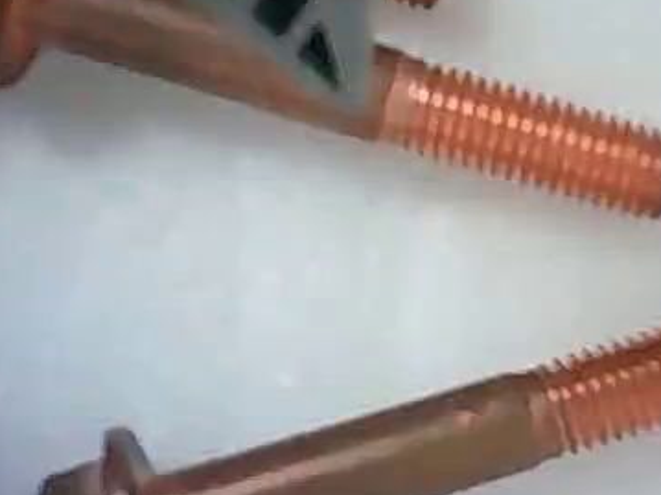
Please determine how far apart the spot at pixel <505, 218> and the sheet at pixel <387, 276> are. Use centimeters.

2.9 cm

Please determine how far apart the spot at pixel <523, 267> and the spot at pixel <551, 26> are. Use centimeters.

5.1 cm

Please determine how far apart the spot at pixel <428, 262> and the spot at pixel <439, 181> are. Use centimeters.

1.8 cm

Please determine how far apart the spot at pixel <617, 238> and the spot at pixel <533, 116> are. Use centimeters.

4.5 cm

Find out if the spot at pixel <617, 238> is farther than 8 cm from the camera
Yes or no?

yes

